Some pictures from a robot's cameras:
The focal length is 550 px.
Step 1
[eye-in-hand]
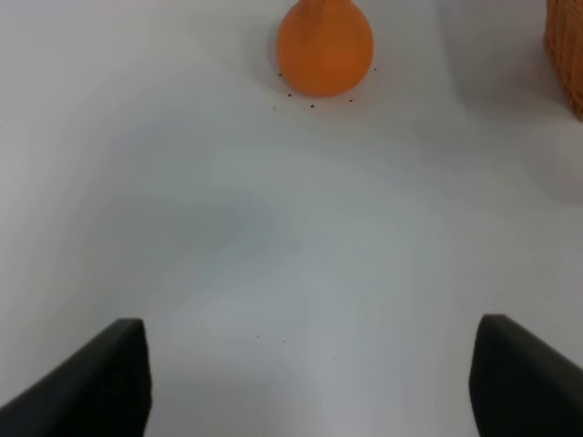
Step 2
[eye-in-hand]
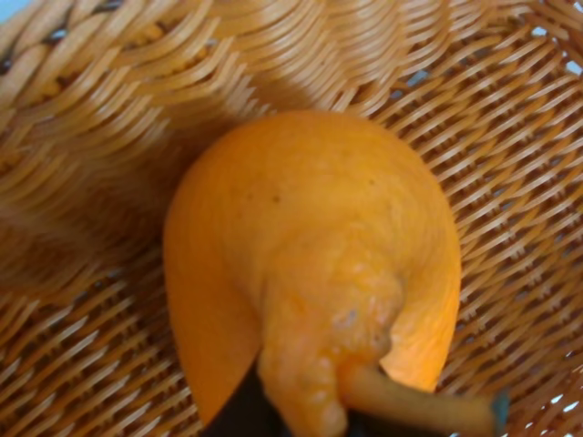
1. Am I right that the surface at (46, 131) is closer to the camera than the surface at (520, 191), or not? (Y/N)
Y
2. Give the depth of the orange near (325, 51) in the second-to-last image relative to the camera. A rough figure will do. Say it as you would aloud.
Four hundred twenty-nine millimetres
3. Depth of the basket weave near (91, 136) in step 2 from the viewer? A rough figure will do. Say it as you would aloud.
One hundred sixteen millimetres
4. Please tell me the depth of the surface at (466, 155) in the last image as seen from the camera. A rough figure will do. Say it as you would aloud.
One hundred eighty-two millimetres
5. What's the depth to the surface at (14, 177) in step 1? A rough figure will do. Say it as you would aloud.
Four hundred thirty-two millimetres
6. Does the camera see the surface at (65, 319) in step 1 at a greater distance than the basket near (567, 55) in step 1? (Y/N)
N
